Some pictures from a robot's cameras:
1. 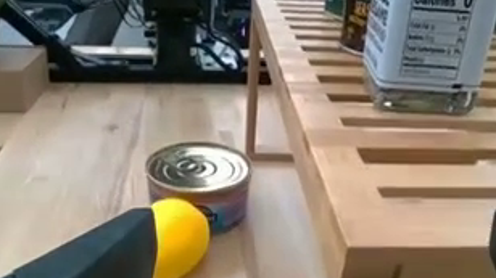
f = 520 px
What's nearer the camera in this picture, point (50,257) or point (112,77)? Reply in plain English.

Going with point (50,257).

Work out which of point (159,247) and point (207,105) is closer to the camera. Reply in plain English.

Point (159,247), it seems.

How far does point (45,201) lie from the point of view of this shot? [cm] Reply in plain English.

I'd say 44.7 centimetres.

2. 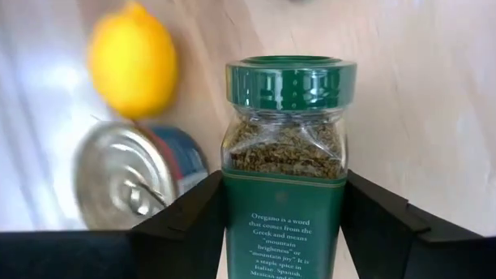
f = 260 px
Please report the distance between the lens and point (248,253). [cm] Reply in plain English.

Somewhere near 9.7 centimetres.

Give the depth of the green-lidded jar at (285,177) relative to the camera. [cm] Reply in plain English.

8.4 centimetres or so.

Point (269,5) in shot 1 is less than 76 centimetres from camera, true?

Yes.

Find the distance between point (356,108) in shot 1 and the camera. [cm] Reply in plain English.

Estimated at 21.3 centimetres.

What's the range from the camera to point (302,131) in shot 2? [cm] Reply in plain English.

I'd estimate 8.0 centimetres.

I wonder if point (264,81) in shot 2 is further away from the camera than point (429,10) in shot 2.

No.

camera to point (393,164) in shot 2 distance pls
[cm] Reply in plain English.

I'd say 13.9 centimetres.

